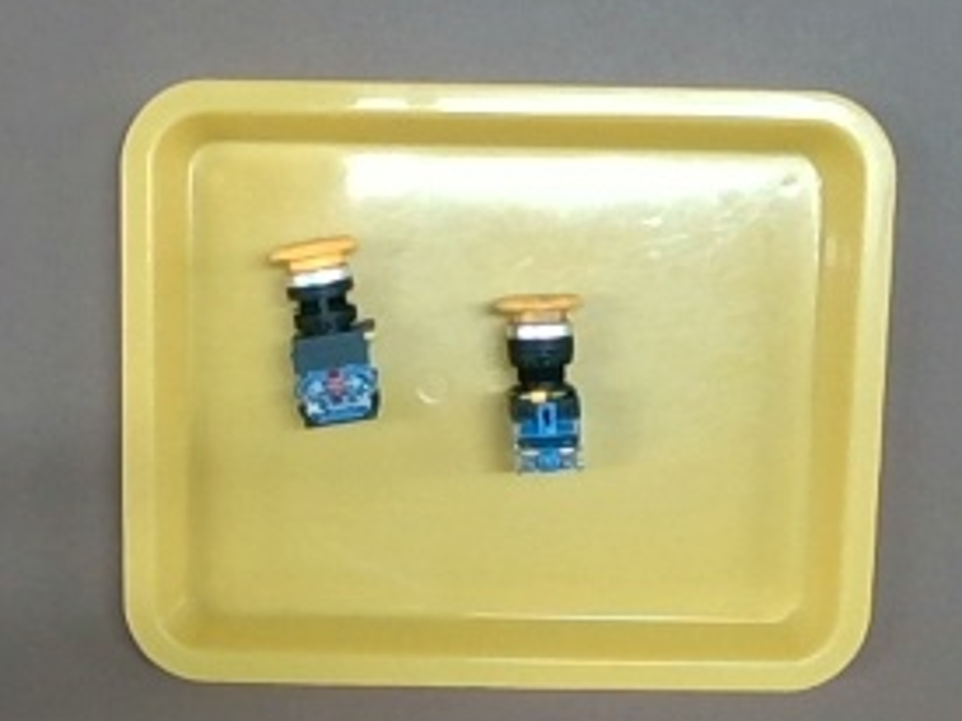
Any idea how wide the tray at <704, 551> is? ~33.2 centimeters.
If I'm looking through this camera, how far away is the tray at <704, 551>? ~62.7 centimeters.
